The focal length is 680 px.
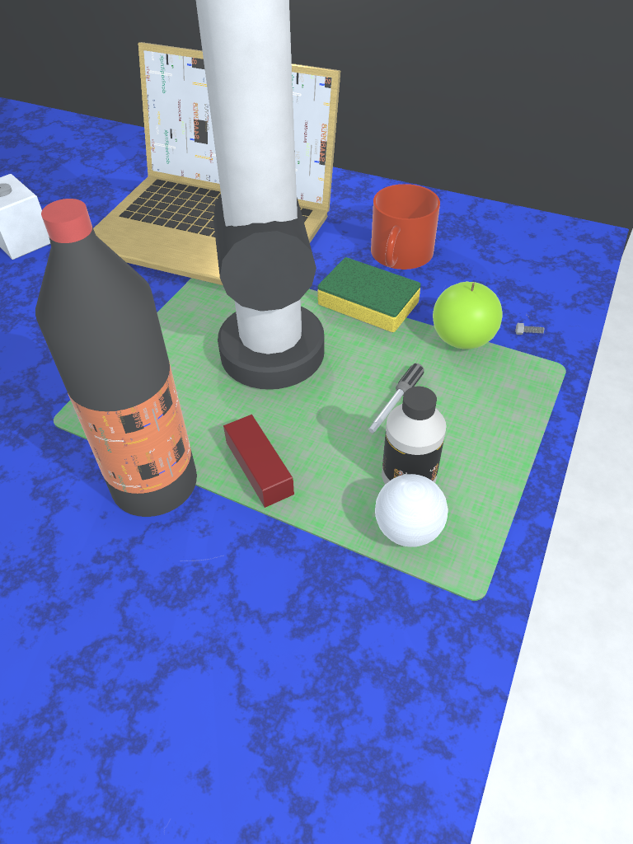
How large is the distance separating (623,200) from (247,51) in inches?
29.33

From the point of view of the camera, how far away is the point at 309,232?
0.965 meters

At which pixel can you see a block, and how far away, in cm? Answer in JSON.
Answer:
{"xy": [259, 461], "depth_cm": 67.3}

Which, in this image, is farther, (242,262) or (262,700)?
(242,262)

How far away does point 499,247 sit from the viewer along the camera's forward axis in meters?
0.957

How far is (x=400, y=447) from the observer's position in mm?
627

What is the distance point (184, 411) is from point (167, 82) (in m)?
0.535

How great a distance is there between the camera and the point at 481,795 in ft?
1.656

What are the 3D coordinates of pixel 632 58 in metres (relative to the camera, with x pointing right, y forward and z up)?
(0.425, 0.912, 0.489)

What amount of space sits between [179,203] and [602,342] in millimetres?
1394

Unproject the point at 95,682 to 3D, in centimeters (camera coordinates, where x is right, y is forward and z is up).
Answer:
(-18.4, 56.4, -21.7)

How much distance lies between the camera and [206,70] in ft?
1.824

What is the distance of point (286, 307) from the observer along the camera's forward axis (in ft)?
2.385

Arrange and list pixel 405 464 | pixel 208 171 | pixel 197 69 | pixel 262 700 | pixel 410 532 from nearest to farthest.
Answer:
pixel 262 700
pixel 410 532
pixel 405 464
pixel 197 69
pixel 208 171

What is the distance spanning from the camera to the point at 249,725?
0.539m

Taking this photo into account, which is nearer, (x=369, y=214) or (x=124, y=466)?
(x=124, y=466)

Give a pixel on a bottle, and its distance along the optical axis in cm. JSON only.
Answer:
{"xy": [114, 365], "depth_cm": 51.6}

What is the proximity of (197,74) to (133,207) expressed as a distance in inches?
8.16

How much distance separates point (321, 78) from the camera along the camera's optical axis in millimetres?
904
